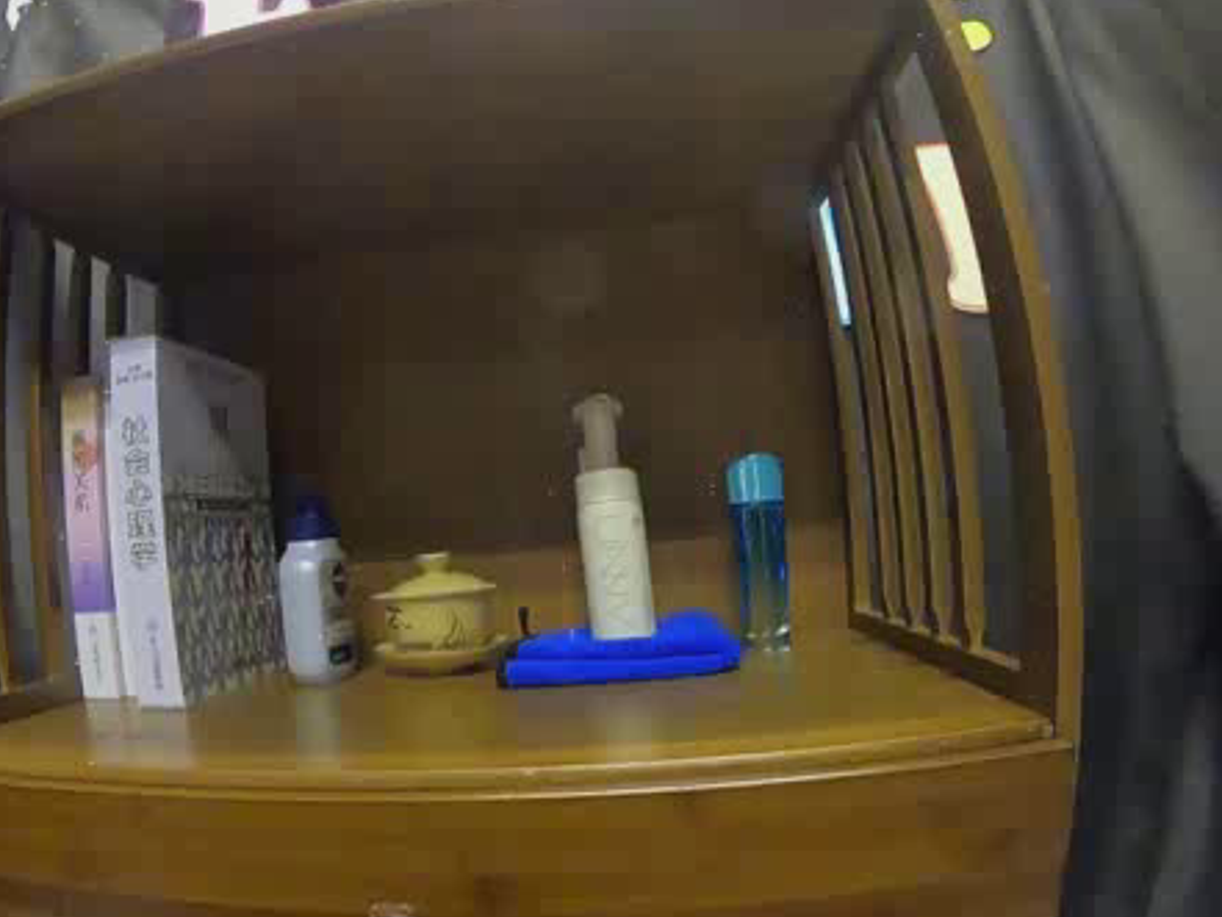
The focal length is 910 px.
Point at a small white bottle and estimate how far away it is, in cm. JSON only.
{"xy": [602, 488], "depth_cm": 58.8}
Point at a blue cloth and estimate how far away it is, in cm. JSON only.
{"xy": [552, 660], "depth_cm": 50.9}
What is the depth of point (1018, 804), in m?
0.297
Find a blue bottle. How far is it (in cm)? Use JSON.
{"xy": [752, 480], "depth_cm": 55.7}
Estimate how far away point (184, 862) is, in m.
0.349
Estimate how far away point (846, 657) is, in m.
0.505
